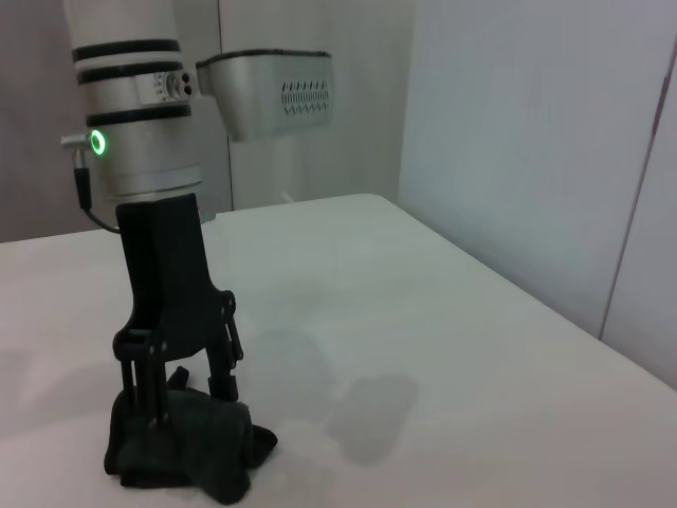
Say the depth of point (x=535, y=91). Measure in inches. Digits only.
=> 25.0
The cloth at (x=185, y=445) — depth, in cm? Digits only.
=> 40.6
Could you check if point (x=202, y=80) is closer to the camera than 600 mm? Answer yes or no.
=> Yes
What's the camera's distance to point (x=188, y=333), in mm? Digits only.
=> 370
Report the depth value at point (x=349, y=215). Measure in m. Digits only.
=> 0.804
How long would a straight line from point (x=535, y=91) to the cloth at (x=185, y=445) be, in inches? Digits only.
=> 18.2
